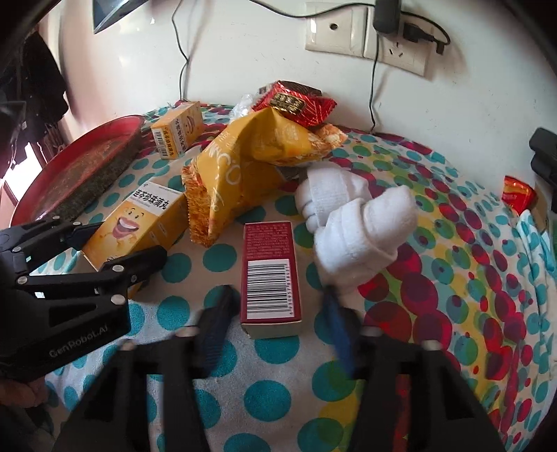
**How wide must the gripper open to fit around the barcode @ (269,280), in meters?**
0.022m.

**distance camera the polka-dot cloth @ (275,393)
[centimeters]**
9.1cm.

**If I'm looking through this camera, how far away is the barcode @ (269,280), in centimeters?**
10.3cm.

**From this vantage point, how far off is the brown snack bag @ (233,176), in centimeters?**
12.2cm.

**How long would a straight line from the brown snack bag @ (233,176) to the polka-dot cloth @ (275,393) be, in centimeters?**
12.5cm.

